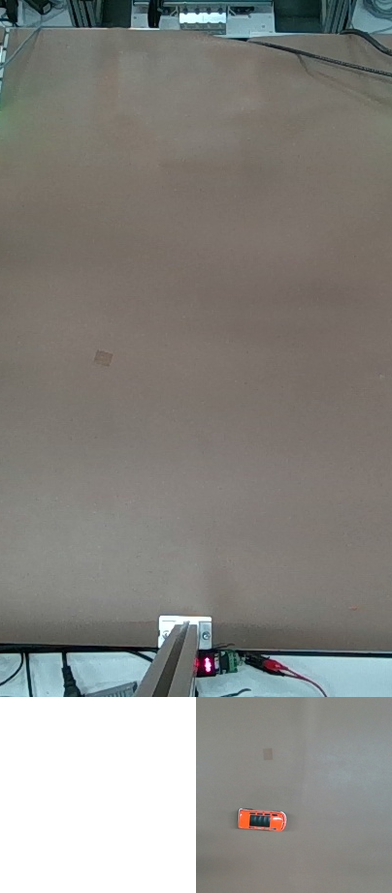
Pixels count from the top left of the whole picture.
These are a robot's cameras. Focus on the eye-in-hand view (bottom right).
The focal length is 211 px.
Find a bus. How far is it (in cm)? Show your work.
Pixel: (262, 819)
Edge pixels: (238, 818), (286, 821)
Size in the image = √((286 - 238)² + (821 - 818)²) = 48 px
True size ≈ 11.9 cm
Distance = focal length · true size / size in the image = 211 · 11.9 / 48 = 52.3 cm
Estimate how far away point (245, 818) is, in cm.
51.2
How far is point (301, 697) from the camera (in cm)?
52.4
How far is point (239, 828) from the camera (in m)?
0.569
